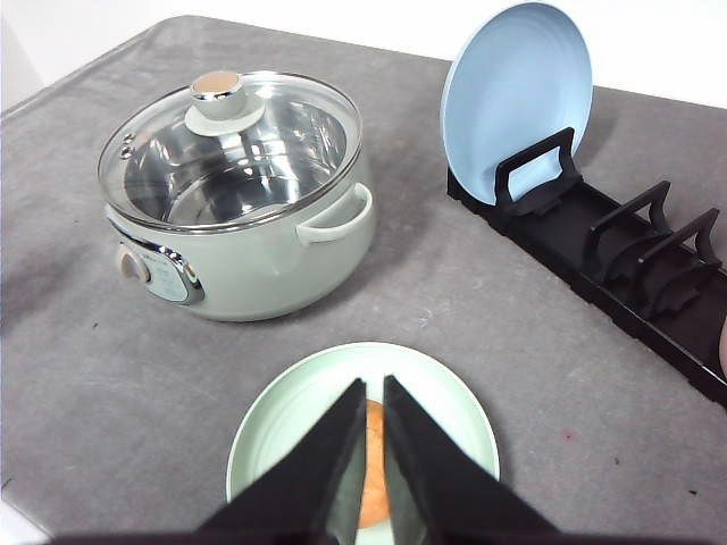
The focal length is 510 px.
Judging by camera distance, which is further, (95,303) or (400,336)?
(95,303)

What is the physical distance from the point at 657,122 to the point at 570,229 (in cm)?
25.3

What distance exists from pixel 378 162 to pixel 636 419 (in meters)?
0.414

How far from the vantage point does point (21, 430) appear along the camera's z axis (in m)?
0.448

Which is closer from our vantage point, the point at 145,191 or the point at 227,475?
the point at 227,475

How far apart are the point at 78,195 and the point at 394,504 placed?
2.297 feet

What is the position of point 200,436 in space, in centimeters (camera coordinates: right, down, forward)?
(-14.5, 13.9, 43.2)

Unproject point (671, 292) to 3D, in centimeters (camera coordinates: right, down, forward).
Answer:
(27.2, 2.0, 47.0)

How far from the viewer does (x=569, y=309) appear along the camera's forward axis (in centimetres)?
49.1

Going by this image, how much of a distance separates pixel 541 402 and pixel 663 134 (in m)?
0.428

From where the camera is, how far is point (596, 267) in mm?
485

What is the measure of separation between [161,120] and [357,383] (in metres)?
0.469

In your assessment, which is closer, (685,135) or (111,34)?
(685,135)

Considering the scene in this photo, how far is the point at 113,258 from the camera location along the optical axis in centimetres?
58.3

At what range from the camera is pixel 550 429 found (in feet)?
1.359

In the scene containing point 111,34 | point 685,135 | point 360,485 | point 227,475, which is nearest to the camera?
point 360,485

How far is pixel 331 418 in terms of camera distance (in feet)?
0.332

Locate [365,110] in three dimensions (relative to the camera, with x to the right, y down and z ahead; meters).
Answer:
(-0.012, -0.233, 0.749)

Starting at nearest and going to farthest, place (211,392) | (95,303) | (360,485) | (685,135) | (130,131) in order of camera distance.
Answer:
(360,485)
(211,392)
(130,131)
(95,303)
(685,135)

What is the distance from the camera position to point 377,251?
0.559 m

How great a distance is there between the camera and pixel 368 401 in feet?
0.362

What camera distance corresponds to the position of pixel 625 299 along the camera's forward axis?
1.517 ft

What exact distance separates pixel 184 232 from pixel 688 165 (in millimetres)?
571
